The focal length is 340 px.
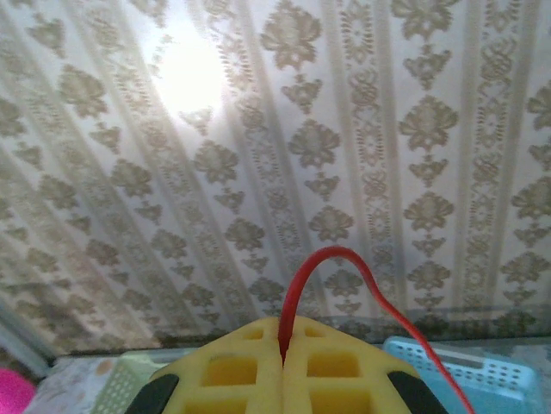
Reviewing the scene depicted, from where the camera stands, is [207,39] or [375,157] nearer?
[207,39]

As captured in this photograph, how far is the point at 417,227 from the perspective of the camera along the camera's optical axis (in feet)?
1.641

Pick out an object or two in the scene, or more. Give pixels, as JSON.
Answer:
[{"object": "red cable", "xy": [334, 252]}]

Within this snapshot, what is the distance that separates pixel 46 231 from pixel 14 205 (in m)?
0.066

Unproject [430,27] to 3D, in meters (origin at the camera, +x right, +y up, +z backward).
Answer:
(0.160, 0.188, -0.348)

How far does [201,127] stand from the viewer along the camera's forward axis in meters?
0.447

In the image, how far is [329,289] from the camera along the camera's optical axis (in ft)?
1.975

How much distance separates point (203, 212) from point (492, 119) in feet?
1.352

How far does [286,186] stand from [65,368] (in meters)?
0.737

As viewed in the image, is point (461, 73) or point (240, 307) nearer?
point (461, 73)

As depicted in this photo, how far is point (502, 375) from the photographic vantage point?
1.650 ft

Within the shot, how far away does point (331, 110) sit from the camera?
0.413 metres

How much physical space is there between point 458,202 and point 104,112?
0.501m

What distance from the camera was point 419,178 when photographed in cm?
45.2

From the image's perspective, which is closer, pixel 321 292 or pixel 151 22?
pixel 151 22

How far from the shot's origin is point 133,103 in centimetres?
43.9

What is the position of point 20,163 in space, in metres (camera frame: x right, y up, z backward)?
(-0.401, 0.067, -0.517)

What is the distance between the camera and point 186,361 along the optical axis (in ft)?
0.225
